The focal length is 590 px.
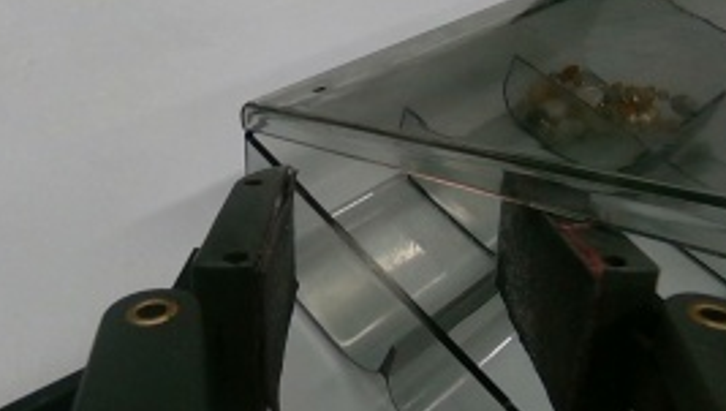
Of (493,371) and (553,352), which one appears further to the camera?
(493,371)

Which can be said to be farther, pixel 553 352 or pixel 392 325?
pixel 392 325

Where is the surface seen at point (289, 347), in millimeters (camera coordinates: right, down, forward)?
(-20, 38, 162)

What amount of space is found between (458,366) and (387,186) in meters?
0.071

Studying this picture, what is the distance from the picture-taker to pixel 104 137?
200 millimetres

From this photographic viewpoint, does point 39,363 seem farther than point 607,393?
Yes

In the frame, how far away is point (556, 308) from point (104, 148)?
0.165 metres

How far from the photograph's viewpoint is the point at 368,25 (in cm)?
26.7

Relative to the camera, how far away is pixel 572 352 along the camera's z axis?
0.251 feet

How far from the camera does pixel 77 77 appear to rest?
0.217 meters

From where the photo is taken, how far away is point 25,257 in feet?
0.542

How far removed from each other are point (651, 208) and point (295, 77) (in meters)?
0.182

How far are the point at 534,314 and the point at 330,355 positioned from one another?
0.084 metres

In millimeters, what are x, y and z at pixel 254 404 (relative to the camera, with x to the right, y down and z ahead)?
(-14, 25, 74)

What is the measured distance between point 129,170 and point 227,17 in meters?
0.097

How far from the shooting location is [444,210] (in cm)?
20.1

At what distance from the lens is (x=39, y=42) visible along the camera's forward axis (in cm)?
22.7

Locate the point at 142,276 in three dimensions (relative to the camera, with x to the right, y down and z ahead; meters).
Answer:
(-0.063, 0.020, 0.168)

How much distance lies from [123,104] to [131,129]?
0.014 meters

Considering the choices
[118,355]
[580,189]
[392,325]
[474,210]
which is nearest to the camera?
[118,355]

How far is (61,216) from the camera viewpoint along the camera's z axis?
6.94 inches

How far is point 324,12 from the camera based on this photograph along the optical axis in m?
0.270

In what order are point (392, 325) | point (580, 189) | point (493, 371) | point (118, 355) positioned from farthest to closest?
point (493, 371) → point (392, 325) → point (580, 189) → point (118, 355)
